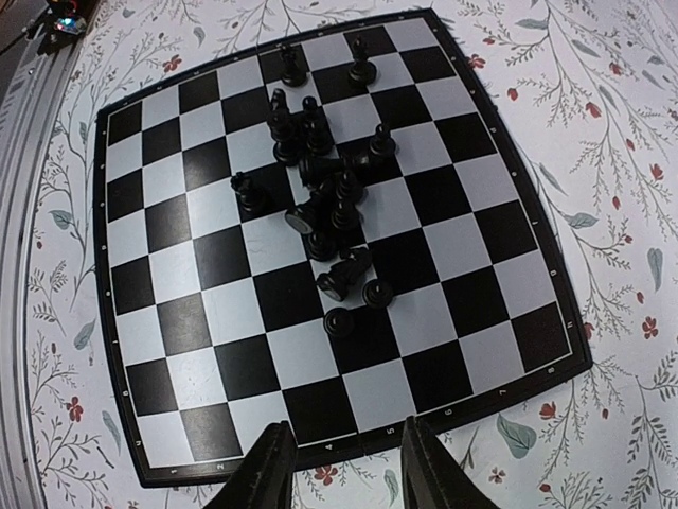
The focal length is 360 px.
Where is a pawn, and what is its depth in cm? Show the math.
Pixel: (344, 217)
Edges: (331, 215), (359, 215)
Size in pixels = 359 - 331 = 28 px
Real size: about 1.5 cm
Depth = focal length * real size / size in pixels = 360 * 1.5 / 28 = 19.3 cm
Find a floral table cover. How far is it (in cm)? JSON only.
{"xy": [577, 73], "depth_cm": 23.4}
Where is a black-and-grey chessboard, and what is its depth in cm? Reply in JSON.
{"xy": [219, 349], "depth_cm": 18.5}
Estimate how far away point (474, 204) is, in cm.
19.5
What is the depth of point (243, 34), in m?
0.26
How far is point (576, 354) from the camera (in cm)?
17.1
